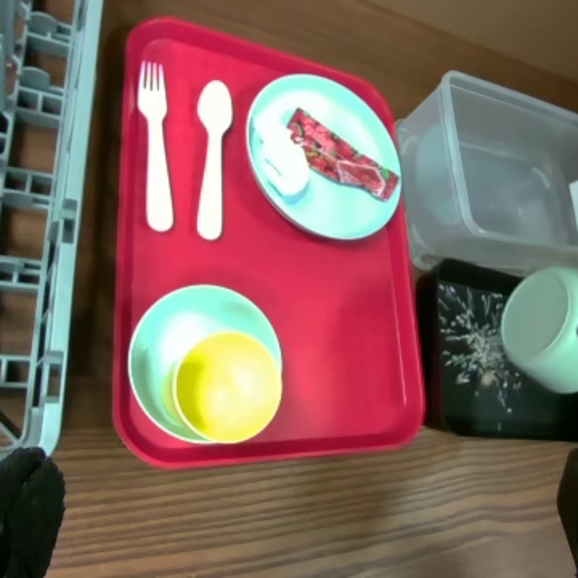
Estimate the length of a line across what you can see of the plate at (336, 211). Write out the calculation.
Physical span ≈ 18.3 cm
Edges: (258, 94), (386, 221)
Span in pixels = √((386 - 258)² + (221 - 94)²) = 180 px
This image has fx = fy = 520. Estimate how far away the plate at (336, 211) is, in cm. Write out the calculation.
Depth = focal length · physical span / span in pixels = 520 · 18.3 / 180 = 52.9 cm
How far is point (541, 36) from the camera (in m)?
0.745
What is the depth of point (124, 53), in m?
0.472
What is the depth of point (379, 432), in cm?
50.0
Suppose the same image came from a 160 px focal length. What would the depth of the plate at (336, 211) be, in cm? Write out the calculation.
Depth = focal length · physical span / span in pixels = 160 · 18.3 / 180 = 16.3 cm
